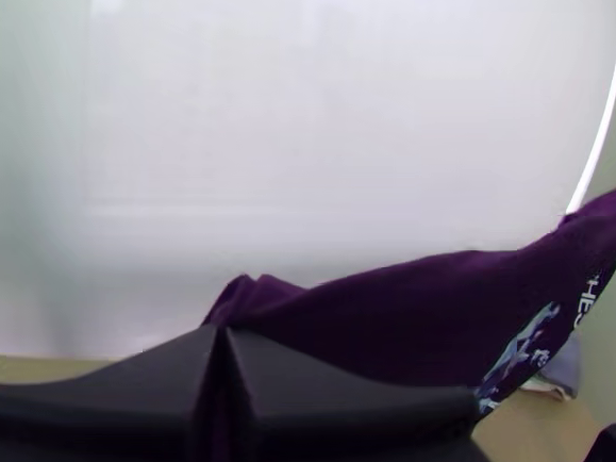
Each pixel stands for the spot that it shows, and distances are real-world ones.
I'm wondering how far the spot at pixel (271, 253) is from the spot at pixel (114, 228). 24.5 centimetres
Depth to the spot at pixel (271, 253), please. 57.7 centimetres
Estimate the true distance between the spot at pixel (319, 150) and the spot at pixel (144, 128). 23.9 centimetres
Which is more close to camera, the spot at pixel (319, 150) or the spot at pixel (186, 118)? The spot at pixel (186, 118)
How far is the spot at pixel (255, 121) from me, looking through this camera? 44.7 centimetres
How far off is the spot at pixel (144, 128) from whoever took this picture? 38.9 centimetres
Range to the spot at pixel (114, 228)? 44.0 centimetres
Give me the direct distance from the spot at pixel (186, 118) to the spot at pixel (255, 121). 8.8 centimetres
